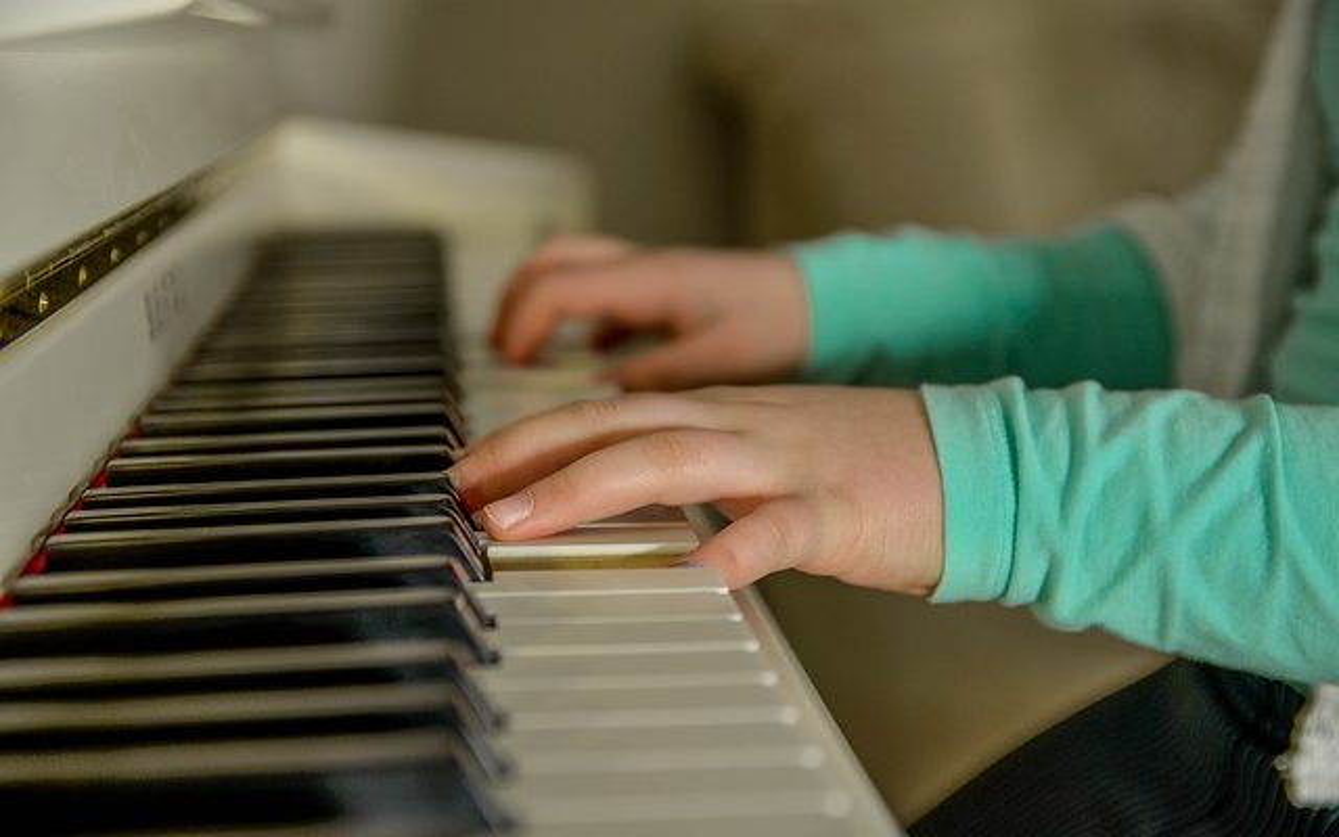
Prompt: Check which of the sweater cuff at 973,490 and the white piano key at 676,798 is farther from the camera.
Response: The sweater cuff.

Prompt: Give me the depth of the black piano key at 250,580. I need it in inches.
Response: 18.4 inches.

Prompt: At what distance from the camera does the surface at 362,526 appear? I need it in inches.
Response: 19.4 inches.

Prompt: How far from the camera would you say the surface at 657,480 is? I need it in inches.
Response: 19.6 inches.

